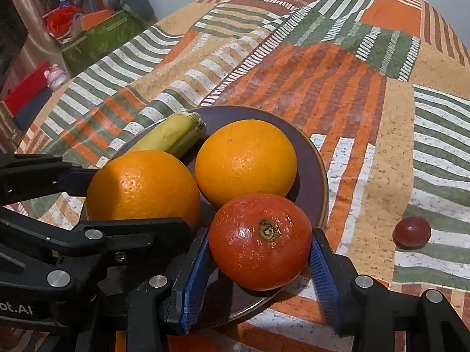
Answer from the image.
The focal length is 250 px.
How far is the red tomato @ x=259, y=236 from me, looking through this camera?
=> 9.5 cm.
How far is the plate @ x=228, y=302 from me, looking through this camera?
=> 11.6 cm.
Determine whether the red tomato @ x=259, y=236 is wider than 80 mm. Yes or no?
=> No.
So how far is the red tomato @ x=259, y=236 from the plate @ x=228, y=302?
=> 5.0 cm.
